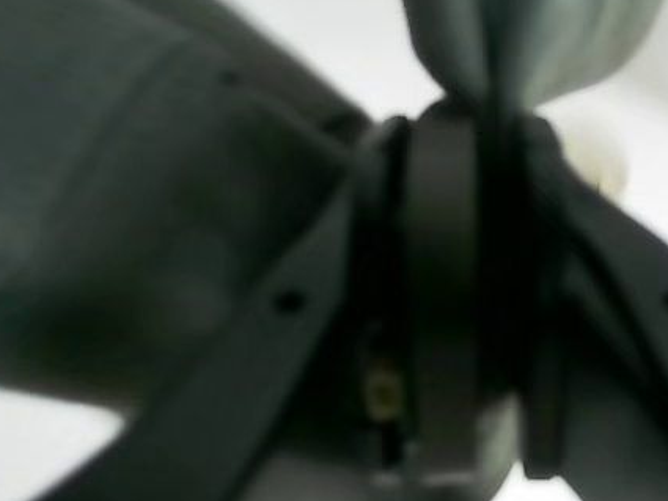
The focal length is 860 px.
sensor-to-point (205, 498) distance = 6.3 cm
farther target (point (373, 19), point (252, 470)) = Point (373, 19)
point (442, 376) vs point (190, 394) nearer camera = Point (190, 394)
